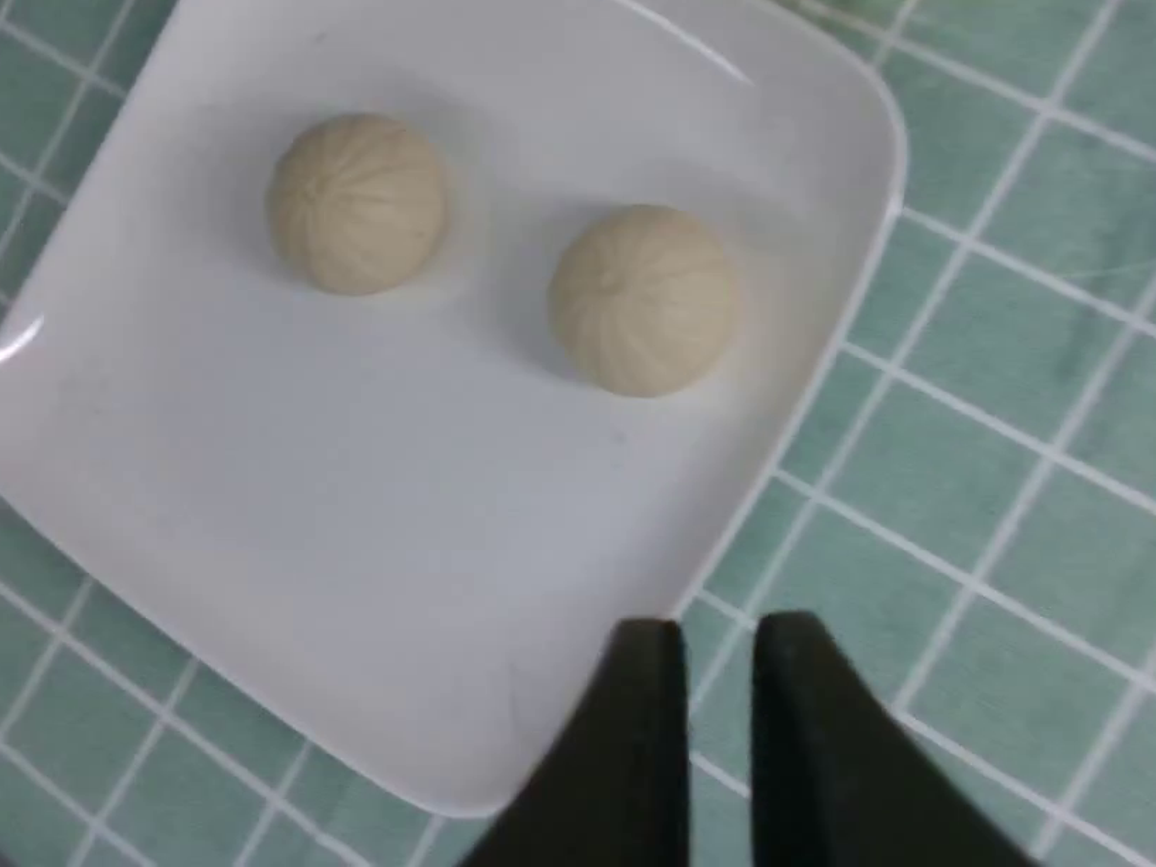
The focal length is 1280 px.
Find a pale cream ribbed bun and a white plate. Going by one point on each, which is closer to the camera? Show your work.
Pale cream ribbed bun: at (641, 299), depth ≈ 34.6 cm
White plate: at (333, 473), depth ≈ 40.5 cm
Depths: 34.6 < 40.5
Closer: pale cream ribbed bun
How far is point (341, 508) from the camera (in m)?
0.402
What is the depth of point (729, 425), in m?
0.370
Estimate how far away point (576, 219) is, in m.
0.388
